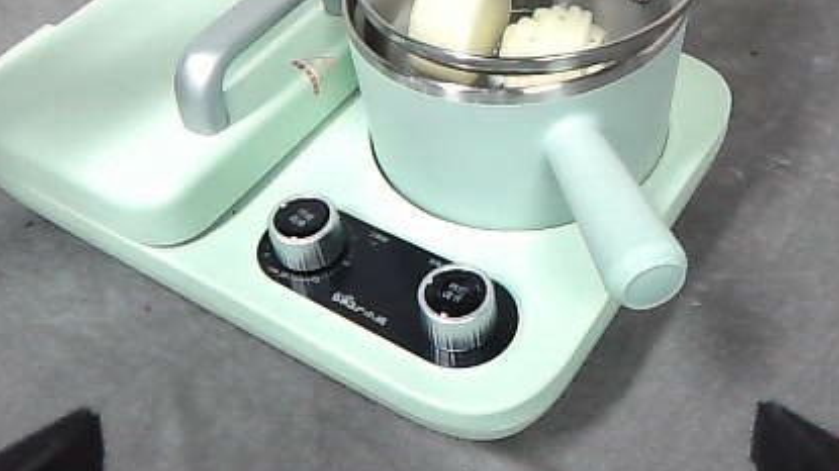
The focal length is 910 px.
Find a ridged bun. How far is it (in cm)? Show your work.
Position in the image: (552, 35)
Opposite edges: (504, 35), (599, 27)
Apparent span = sqrt((599 - 504)**2 + (35 - 27)**2) = 95 px
Actual span ~ 4.4 cm
Depth = focal length * actual span / apparent span = 910 * 4.4 / 95 = 42.1 cm
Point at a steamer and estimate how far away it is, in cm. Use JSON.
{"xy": [472, 150], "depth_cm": 39.2}
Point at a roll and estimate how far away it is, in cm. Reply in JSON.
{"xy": [455, 5], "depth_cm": 42.9}
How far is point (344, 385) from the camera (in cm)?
44.3
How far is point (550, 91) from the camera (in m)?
0.365
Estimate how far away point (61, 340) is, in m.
0.480
